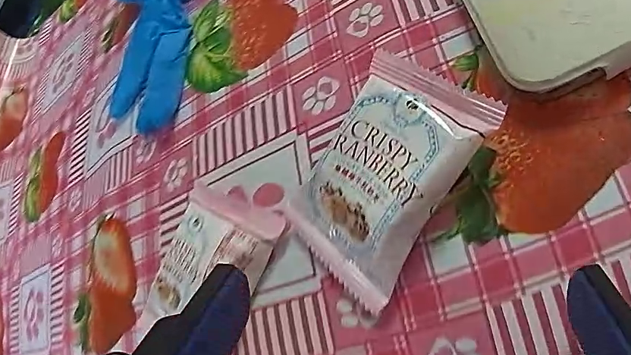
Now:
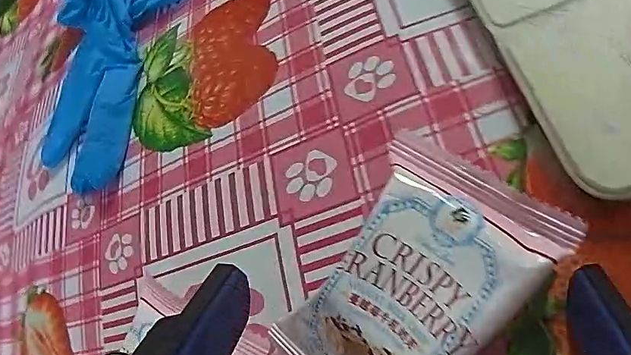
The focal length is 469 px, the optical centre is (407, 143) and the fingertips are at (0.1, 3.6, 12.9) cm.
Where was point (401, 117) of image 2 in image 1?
[386, 45]
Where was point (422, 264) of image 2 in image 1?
[385, 140]
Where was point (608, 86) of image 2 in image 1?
[536, 6]
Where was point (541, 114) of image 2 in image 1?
[483, 32]
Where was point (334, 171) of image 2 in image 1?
[337, 90]
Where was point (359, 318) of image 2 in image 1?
[341, 182]
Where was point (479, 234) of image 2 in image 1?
[425, 115]
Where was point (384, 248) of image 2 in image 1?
[359, 131]
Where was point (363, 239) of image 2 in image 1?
[345, 125]
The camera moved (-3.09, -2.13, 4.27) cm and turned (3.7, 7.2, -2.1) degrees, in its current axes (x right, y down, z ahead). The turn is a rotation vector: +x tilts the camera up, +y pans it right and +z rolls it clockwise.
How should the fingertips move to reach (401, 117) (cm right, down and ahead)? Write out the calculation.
Same point in image 1: (386, 45)
Lens distortion: small
Corrected for the turn = (386, 45) rotated by (-3.7, -7.2, 2.1) degrees = (330, 73)
Disparity in x = 330 - 401 = -71 px
Pixels from centre = 330 - 407 = -77 px
Depth = (focal length × move right - pixels from centre × move ahead) / disparity = (469 × (-3.09) - (-77) × 4.27) / (-71) = (-1449.21 - (-328.79)) / (-71) = -1120.42 / (-71) = 15.8 cm
Right of the camera = (x - centre x) × depth / focal length = (401 - 407) × 15.8 / 469 = -0.2 cm
Down from the camera = (y - centre y) × depth / focal length = (117 - 143) × 15.8 / 469 = -0.9 cm
From the fingertips = (right, down, depth) - fingertips = (-0.2, -0.9, 15.8) - (0.1, 3.6, 12.9) = (-0.3, -4.5, 2.9) cm
Would closing now pinch that exact spot? no
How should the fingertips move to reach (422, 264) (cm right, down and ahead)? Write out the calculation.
Same point in image 1: (385, 140)
Lens distortion: small
Corrected for the turn = (385, 140) rotated by (-3.7, -7.2, 2.1) degrees = (325, 169)
Disparity in x = 325 - 422 = -97 px
Pixels from centre = 325 - 407 = -82 px
Depth = (focal length × move right - pixels from centre × move ahead) / disparity = (469 × (-3.09) - (-82) × 4.27) / (-97) = (-1449.21 - (-350.14)) / (-97) = -1099.07 / (-97) = 11.3 cm
Right of the camera = (x - centre x) × depth / focal length = (422 - 407) × 11.3 / 469 = 0.4 cm
Down from the camera = (y - centre y) × depth / focal length = (264 - 143) × 11.3 / 469 = 2.9 cm
From the fingertips = (right, down, depth) - fingertips = (0.4, 2.9, 11.3) - (0.1, 3.6, 12.9) = (0.3, -0.7, -1.6) cm
Would closing now pinch that exact spot? maybe
